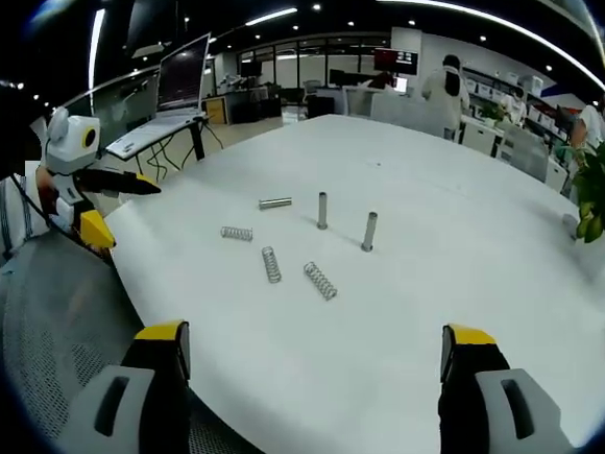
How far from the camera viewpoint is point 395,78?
2585mm

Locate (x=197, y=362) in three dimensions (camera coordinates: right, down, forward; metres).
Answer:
(-0.110, 0.139, 0.178)

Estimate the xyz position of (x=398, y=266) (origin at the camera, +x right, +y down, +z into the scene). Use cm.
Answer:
(12.9, 5.3, 27.3)

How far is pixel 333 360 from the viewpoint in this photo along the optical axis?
0.603 ft

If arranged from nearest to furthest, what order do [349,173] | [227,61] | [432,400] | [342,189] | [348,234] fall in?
1. [432,400]
2. [348,234]
3. [342,189]
4. [349,173]
5. [227,61]

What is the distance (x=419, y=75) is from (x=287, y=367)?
3635 millimetres

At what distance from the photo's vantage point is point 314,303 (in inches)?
9.38

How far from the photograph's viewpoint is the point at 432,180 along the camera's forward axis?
480 mm

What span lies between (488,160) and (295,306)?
100.9 cm

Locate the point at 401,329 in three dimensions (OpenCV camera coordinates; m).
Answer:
(0.105, 0.110, 0.203)

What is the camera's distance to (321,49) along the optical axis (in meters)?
4.275

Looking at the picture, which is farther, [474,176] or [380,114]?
[380,114]

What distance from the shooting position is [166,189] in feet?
1.587

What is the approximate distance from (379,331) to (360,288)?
6.0 cm

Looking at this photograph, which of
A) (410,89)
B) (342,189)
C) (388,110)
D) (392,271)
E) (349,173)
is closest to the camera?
(392,271)

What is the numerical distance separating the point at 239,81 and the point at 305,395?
19.042 ft

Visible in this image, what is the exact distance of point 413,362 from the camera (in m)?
0.170

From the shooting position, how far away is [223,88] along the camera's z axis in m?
4.457

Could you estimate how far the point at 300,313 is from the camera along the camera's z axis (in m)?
0.228

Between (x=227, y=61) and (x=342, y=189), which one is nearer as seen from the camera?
(x=342, y=189)

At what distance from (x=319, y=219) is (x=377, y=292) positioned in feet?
0.458

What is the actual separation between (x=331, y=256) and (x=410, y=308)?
0.410 feet
